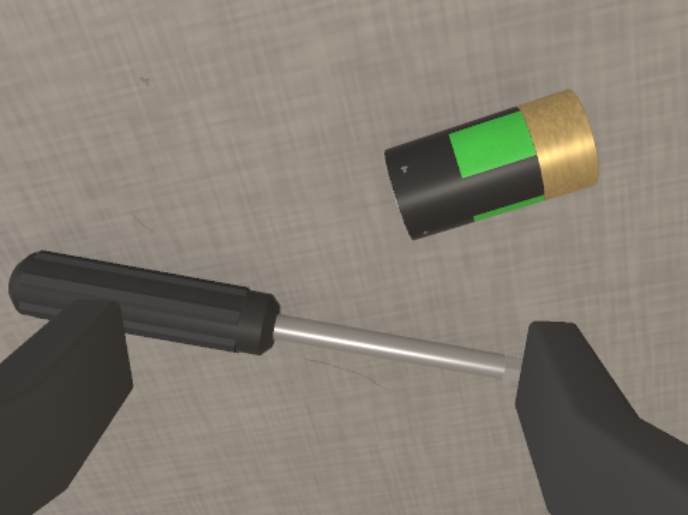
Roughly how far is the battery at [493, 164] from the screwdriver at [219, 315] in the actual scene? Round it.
Roughly 9cm.
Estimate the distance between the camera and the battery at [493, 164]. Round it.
I'd say 14cm.
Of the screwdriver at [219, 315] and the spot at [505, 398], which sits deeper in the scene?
The more distant is the spot at [505, 398].
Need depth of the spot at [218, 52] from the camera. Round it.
I'd estimate 16cm.
